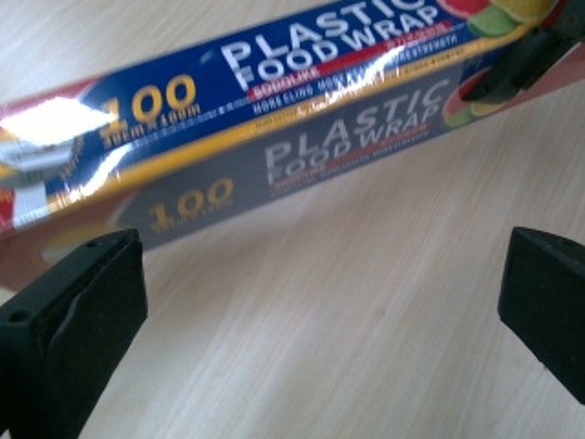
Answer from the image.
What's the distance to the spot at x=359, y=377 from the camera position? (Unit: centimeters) 22.7
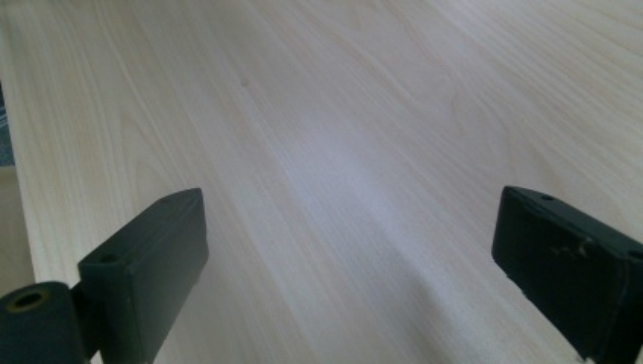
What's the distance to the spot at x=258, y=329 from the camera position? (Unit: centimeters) 14.9
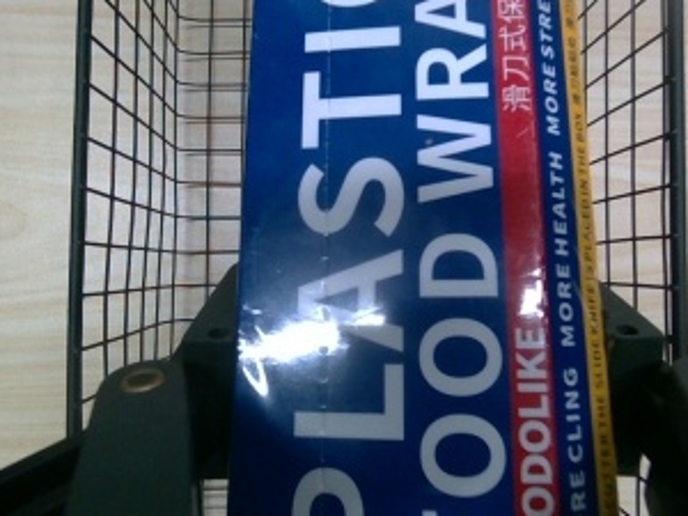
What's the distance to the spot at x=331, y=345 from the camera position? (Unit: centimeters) 6.9
